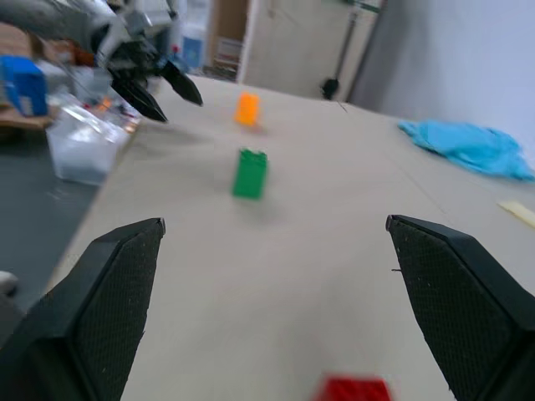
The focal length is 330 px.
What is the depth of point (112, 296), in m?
0.07
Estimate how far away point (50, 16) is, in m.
0.37
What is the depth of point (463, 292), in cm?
6.8
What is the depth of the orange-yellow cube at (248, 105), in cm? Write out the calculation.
Real size ≈ 5.1 cm
Endpoints: (245, 125), (251, 93)
Size in pixels = √((251 - 245)² + (125 - 93)²) = 33 px
Distance = focal length · real size / size in pixels = 330 · 5.1 / 33 = 51.0 cm
